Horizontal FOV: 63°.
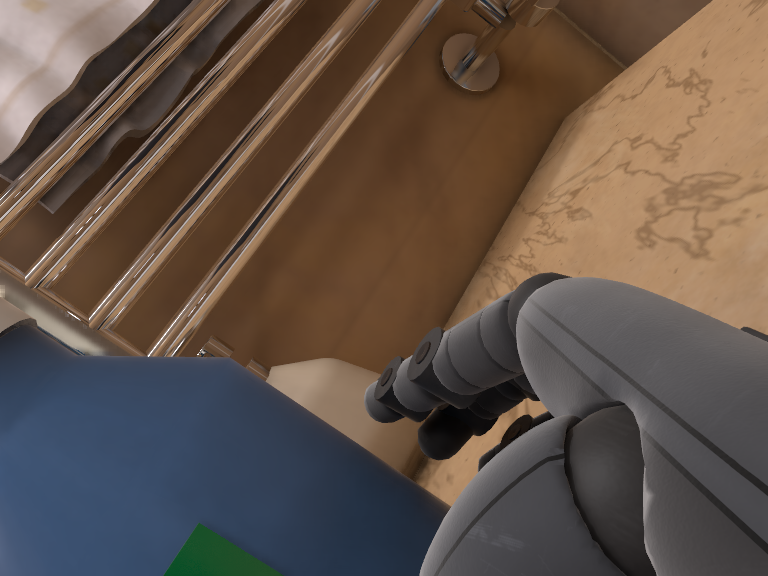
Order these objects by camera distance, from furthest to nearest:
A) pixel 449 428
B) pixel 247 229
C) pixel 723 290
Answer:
pixel 247 229
pixel 723 290
pixel 449 428

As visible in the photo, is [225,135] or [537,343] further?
[225,135]

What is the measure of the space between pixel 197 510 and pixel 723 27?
48.4 centimetres

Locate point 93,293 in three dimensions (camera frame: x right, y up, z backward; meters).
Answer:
(-0.231, -0.004, -0.498)

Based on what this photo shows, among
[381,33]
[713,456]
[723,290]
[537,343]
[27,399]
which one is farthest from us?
[381,33]

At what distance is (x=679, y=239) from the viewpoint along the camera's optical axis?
31.8 cm

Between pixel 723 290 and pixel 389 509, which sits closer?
pixel 389 509

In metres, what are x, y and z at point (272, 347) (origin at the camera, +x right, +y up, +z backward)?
(-0.095, -0.051, -0.535)

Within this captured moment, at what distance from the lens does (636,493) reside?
0.076m

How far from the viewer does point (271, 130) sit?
0.480 m

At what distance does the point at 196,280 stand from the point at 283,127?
0.167 m

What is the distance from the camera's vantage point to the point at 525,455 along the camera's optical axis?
0.287 feet

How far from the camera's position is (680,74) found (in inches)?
18.35

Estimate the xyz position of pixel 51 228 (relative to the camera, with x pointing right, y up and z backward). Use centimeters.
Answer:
(-26.5, 4.7, -49.9)

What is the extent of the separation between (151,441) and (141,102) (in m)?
0.409

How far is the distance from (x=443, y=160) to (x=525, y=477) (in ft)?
1.872

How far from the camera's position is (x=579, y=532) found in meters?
0.078

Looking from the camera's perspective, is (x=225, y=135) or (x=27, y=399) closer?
(x=27, y=399)

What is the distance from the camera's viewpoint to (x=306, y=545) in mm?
147

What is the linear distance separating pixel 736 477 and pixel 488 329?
8.4 cm

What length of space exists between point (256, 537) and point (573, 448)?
0.284 feet

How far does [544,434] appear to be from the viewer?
89mm

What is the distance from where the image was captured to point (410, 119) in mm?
631
